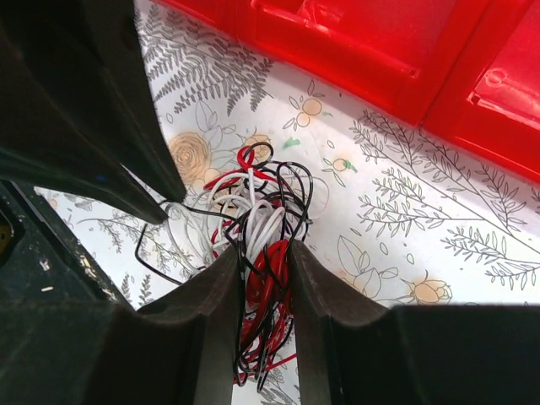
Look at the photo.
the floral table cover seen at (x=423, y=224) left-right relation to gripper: right
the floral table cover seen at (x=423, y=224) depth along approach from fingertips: 33 mm
